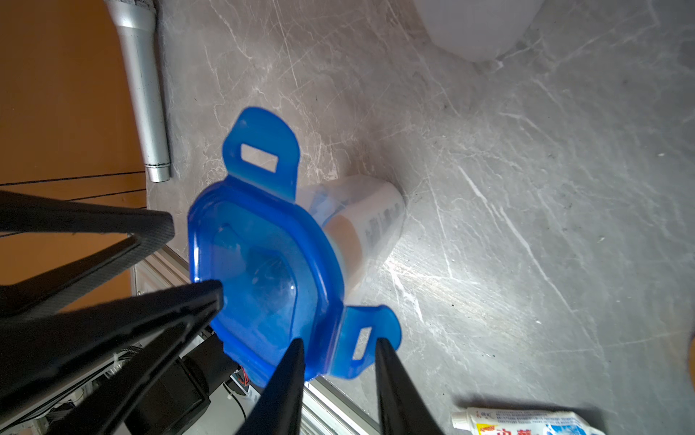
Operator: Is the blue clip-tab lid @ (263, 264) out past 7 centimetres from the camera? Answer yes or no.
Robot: Yes.
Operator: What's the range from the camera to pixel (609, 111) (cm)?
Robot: 14.4 centimetres.
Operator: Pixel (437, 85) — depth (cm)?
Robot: 18.2 centimetres.
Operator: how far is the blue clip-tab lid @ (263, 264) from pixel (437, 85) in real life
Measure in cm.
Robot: 17.2 centimetres.
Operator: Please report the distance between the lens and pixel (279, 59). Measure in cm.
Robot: 24.0 centimetres.
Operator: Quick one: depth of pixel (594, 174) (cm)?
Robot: 15.3 centimetres.
